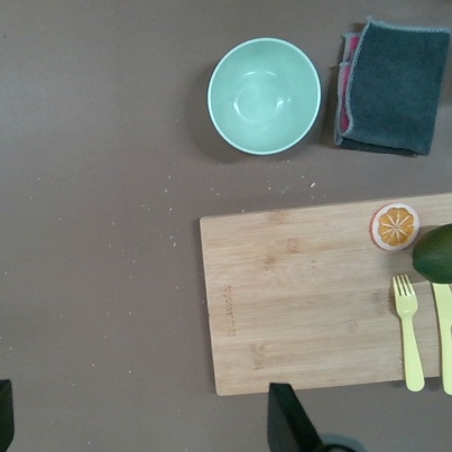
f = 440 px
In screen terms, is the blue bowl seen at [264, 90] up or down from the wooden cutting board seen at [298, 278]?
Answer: up
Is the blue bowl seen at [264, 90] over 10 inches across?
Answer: no
